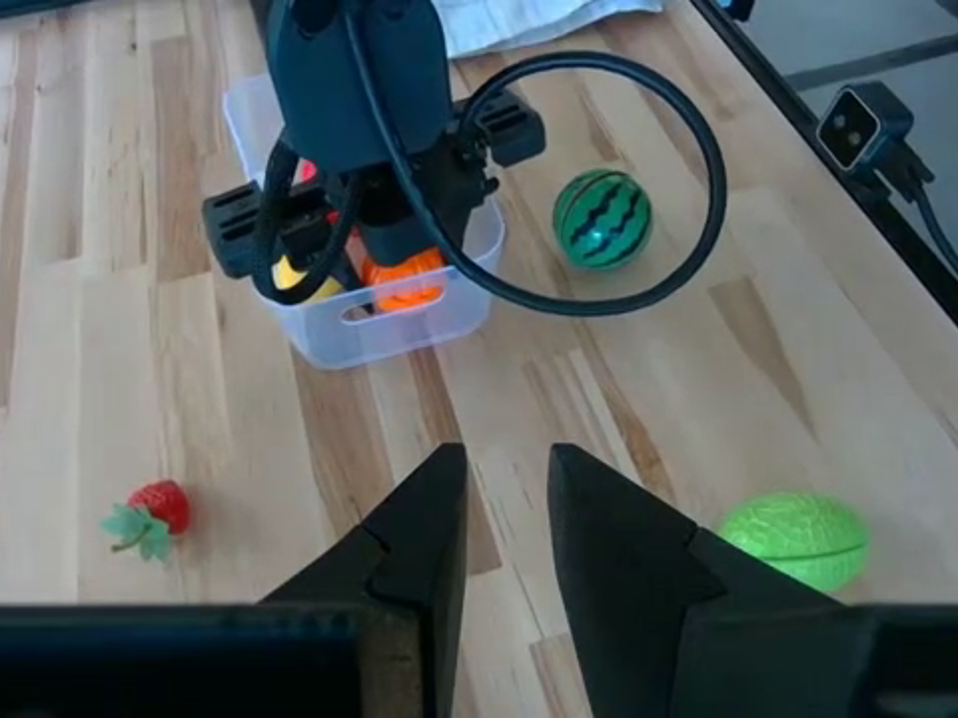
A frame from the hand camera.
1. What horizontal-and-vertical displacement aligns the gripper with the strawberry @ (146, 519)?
Left: 0.172m; down: 0.132m
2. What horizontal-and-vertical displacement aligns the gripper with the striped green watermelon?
Right: 0.076m; up: 0.009m
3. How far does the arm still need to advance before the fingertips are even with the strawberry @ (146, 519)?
0.187m
